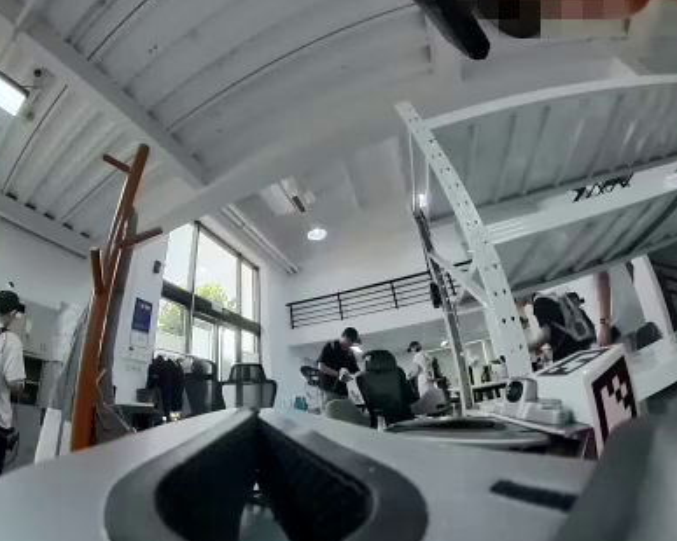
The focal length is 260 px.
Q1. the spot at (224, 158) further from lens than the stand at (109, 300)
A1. yes

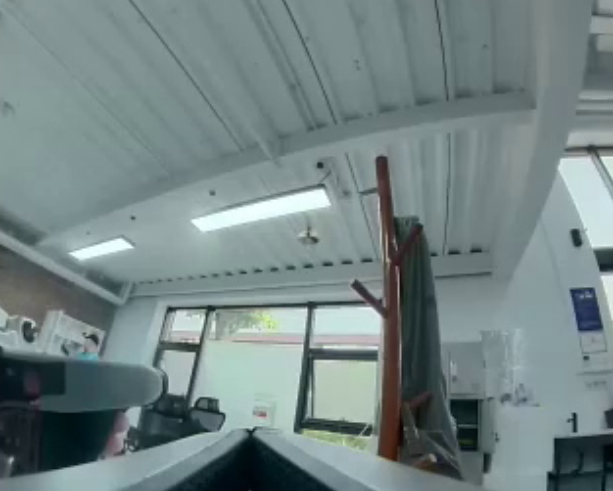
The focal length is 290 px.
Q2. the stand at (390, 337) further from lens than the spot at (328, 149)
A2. no

